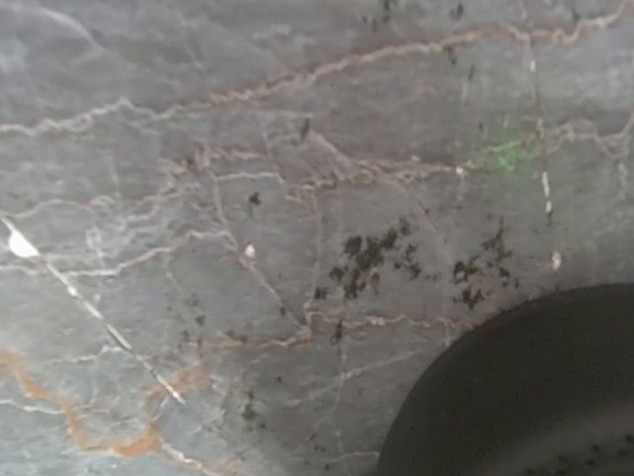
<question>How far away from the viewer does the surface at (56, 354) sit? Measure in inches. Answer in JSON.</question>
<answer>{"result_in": 3.5}</answer>
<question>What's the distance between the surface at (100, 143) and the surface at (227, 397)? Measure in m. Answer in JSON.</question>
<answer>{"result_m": 0.044}</answer>
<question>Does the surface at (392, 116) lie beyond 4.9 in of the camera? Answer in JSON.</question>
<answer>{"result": false}</answer>
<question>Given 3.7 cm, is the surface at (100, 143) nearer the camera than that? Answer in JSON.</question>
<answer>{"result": false}</answer>
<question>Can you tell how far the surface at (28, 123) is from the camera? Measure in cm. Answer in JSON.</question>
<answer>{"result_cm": 7.7}</answer>
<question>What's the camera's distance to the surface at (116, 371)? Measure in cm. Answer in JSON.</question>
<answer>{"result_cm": 8.8}</answer>
